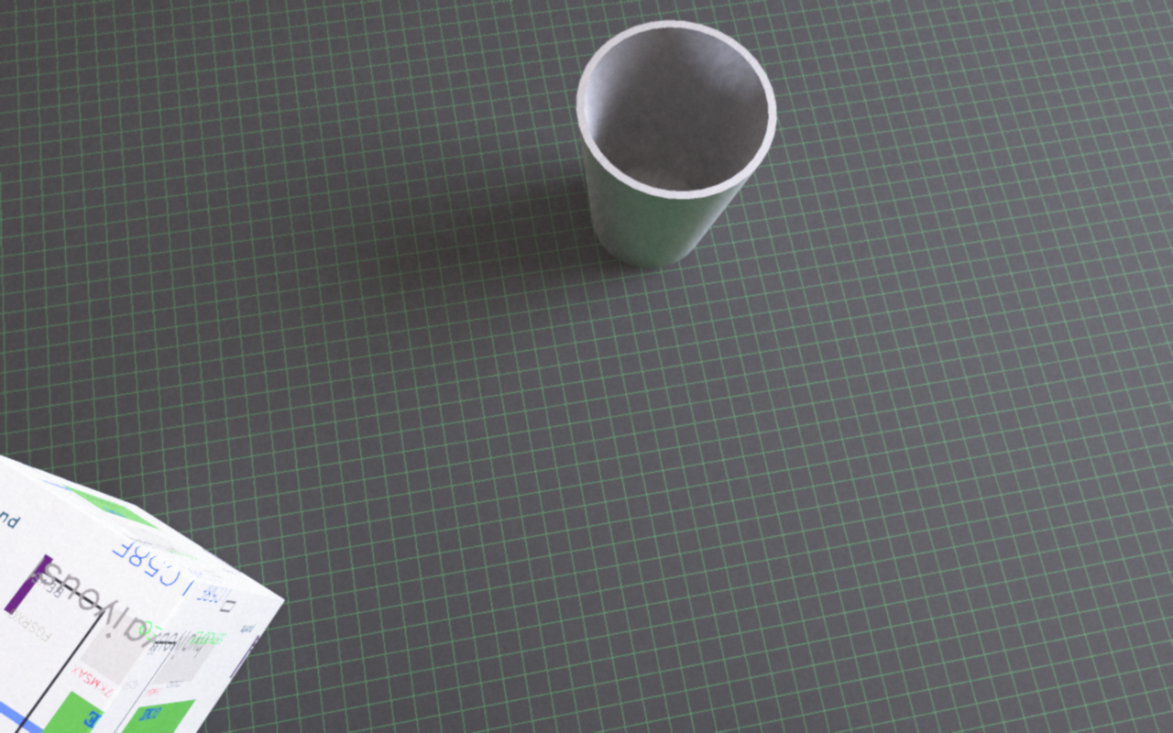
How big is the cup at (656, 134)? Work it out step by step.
Actual size ≈ 9.3 cm
Edge pixels: (592, 217), (732, 38)
Size in the image = √((732 − 592)² + (217 − 38)²) = 227 px
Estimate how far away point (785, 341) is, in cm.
45.5
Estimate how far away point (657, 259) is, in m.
0.45
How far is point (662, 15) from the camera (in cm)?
50.1
